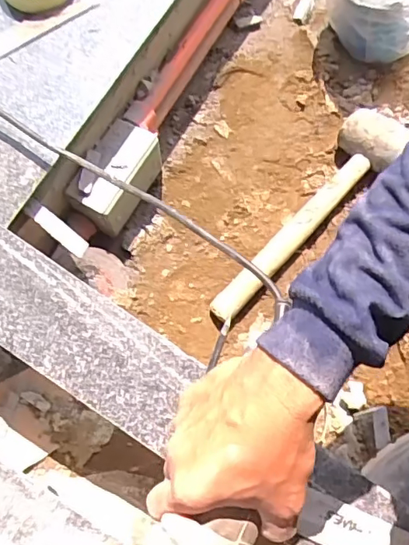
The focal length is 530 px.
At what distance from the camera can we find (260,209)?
0.691 meters

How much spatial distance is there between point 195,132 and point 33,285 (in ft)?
1.103

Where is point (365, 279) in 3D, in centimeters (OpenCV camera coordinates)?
(9.3, 0.4, 30.3)

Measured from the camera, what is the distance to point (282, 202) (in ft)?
2.294

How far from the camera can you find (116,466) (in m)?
0.597

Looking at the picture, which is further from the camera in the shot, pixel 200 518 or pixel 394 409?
pixel 394 409

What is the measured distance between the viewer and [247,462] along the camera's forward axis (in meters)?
0.307

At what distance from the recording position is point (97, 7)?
599 mm

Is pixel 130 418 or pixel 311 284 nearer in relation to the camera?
pixel 311 284

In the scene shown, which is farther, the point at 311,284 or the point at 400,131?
the point at 400,131

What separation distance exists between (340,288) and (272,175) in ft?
1.407

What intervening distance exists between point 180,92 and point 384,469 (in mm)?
561

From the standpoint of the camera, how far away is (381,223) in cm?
30.4

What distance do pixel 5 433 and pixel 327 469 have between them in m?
0.352

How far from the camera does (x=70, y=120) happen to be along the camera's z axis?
55.4cm

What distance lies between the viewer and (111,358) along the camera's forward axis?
18.97 inches

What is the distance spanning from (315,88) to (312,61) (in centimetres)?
4.4

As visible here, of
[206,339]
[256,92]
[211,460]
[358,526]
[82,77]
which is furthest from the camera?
[256,92]

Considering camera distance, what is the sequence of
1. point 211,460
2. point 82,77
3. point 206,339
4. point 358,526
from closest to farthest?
point 211,460 < point 358,526 < point 82,77 < point 206,339

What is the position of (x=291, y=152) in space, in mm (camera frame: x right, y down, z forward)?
(120, -163, 718)

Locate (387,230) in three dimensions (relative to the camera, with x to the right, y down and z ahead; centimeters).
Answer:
(10.5, -2.4, 30.1)

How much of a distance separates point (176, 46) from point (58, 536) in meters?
0.568

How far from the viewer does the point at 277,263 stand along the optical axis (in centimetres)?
64.8
